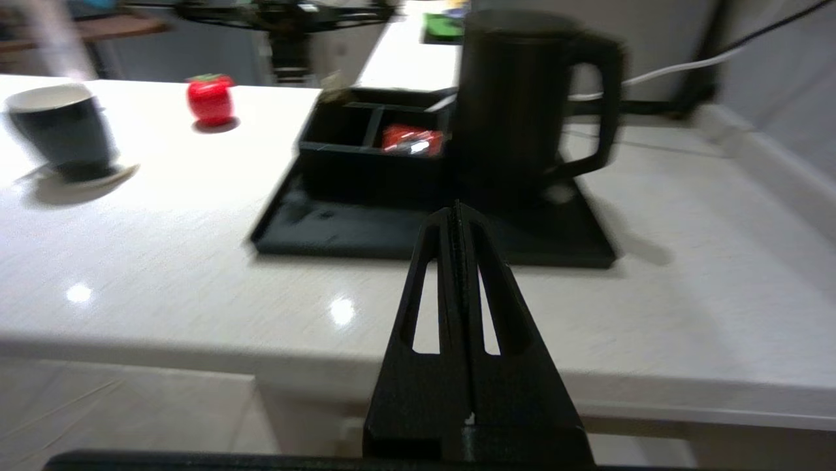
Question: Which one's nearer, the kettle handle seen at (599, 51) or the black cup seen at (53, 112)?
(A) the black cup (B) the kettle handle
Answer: B

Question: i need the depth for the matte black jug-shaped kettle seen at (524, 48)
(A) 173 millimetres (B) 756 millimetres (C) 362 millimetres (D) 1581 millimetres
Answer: C

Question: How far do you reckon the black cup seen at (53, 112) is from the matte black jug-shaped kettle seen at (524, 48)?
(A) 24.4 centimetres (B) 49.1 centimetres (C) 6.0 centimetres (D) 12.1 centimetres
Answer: B

